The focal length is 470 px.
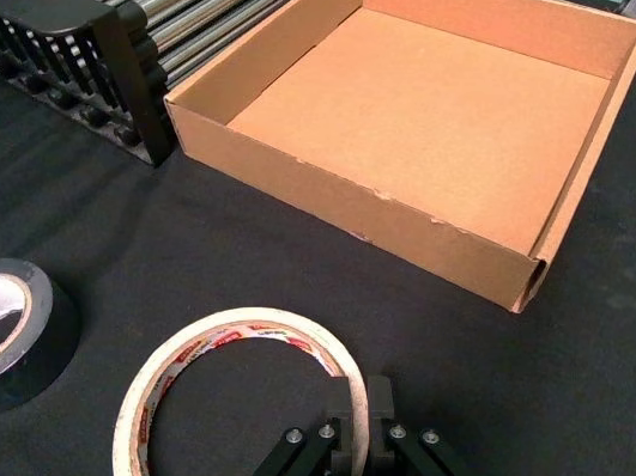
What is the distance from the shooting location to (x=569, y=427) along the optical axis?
0.170 m

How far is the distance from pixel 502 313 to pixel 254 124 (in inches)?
7.01

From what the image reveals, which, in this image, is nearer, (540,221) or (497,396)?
(497,396)

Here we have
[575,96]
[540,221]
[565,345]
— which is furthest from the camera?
[575,96]

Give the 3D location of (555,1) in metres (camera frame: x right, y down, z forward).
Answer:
(0.147, -0.147, 0.285)

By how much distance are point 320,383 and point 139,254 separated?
11.2 centimetres

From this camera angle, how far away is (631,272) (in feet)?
0.681

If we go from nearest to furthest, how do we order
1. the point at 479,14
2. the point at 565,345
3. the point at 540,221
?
the point at 565,345 < the point at 540,221 < the point at 479,14

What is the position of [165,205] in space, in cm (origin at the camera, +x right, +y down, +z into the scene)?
(-8.0, -1.7, 25.4)

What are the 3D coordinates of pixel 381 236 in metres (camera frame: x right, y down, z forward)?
(0.029, -0.001, 0.217)

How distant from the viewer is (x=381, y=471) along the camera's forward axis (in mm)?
149

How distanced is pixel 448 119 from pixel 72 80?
22.8cm

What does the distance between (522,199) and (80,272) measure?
0.730 ft

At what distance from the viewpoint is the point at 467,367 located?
187 millimetres

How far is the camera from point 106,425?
0.185m

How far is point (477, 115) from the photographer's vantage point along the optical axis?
28.0 centimetres

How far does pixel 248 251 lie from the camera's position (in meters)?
0.231

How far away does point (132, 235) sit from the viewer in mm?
243

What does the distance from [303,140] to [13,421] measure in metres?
0.191

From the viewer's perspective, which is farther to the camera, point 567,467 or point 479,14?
point 479,14

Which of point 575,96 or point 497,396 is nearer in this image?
point 497,396

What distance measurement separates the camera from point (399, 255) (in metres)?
0.220

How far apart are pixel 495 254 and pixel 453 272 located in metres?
0.028
